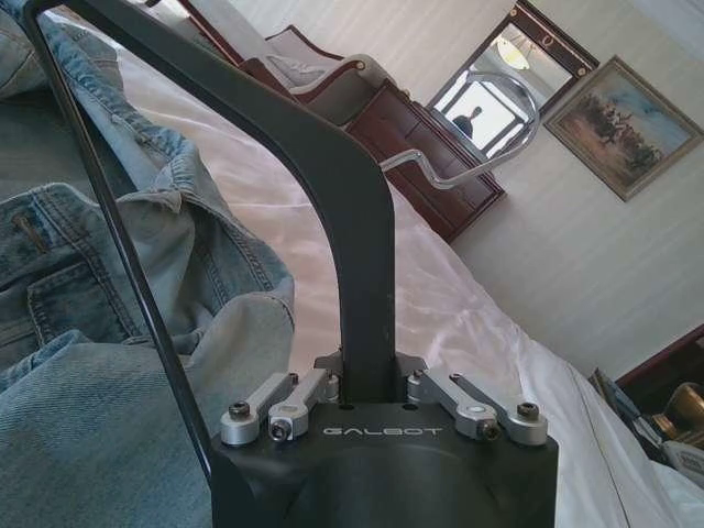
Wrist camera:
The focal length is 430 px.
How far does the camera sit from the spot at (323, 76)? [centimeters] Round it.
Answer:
297
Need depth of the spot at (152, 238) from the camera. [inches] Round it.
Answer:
13
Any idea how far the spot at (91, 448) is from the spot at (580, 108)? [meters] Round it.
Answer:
3.57
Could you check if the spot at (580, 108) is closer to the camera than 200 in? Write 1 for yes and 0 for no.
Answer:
1
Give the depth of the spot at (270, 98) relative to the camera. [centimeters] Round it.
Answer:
22
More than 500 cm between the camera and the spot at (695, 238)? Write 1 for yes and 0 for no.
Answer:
0
